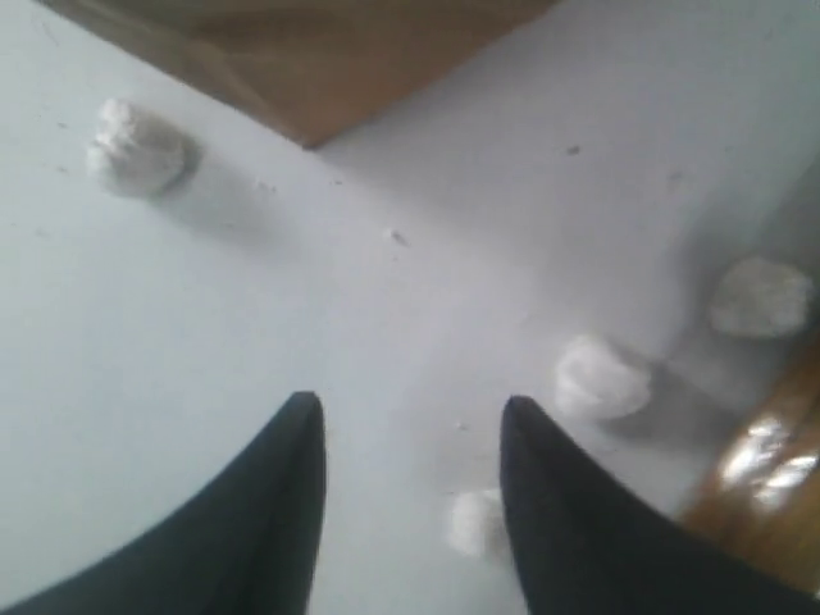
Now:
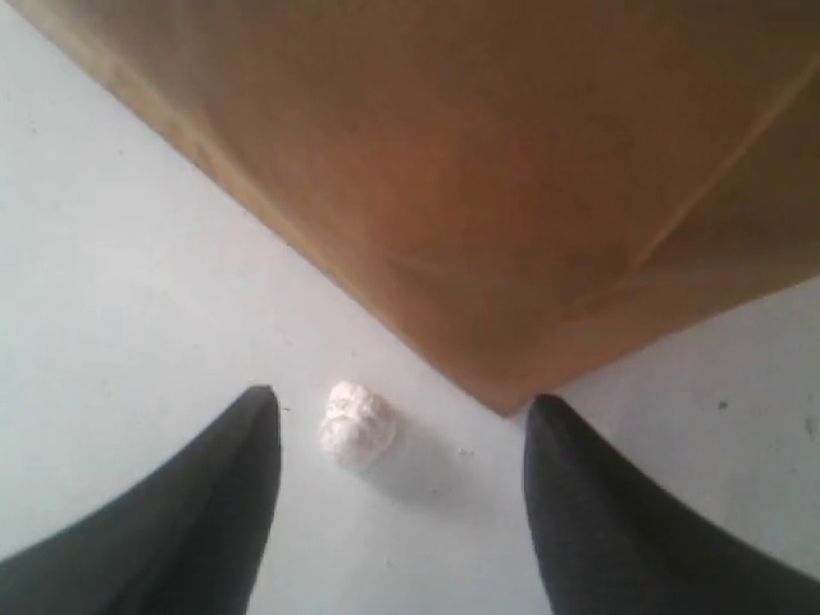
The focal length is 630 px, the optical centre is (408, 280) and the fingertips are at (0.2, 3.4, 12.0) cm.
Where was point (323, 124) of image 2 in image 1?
out of view
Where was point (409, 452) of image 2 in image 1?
[199, 182]
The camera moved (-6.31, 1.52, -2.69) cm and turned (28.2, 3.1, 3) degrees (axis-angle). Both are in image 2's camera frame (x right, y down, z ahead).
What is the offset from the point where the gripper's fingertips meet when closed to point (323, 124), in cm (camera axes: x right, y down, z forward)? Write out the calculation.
In image 1: out of view, so can't triangulate
Estimated depth ≈ 10.2 cm
Right of the camera = (x - centre x) × depth / focal length = (323 - 408) × 10.2 / 630 = -1.4 cm
Down from the camera = (y - centre y) × depth / focal length = (124 - 280) × 10.2 / 630 = -2.5 cm
From the fingertips = (right, down, depth) - fingertips = (-1.4, -2.5, 10.2) - (0.2, 3.4, 12.0) = (-1.6, -5.9, -1.8) cm
Would the fingertips close on that exact spot? no
